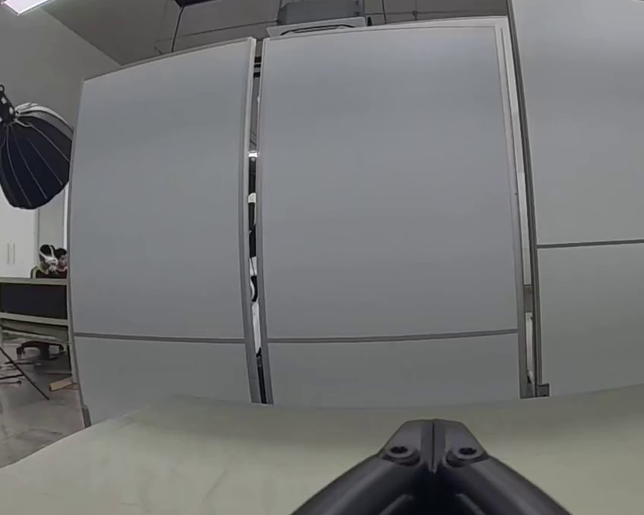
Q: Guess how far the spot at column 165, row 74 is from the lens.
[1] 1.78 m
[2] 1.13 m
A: [1] 1.78 m
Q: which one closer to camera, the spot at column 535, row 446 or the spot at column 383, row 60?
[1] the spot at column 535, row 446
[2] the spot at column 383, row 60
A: [1] the spot at column 535, row 446
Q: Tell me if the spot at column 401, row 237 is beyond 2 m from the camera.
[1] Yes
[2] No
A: [2] No
